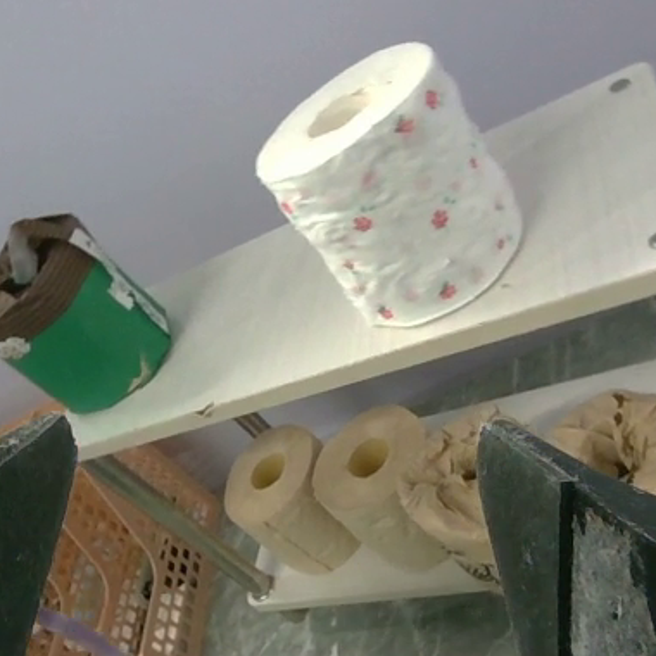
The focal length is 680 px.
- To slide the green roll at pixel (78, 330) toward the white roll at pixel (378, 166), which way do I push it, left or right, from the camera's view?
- Right
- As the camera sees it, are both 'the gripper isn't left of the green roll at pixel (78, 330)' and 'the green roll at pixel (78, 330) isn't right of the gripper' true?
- Yes
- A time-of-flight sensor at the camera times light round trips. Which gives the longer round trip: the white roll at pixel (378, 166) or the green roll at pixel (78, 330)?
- The green roll
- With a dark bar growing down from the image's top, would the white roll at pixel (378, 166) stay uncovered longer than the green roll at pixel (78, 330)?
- No
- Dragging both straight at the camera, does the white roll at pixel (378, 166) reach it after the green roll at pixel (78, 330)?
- No
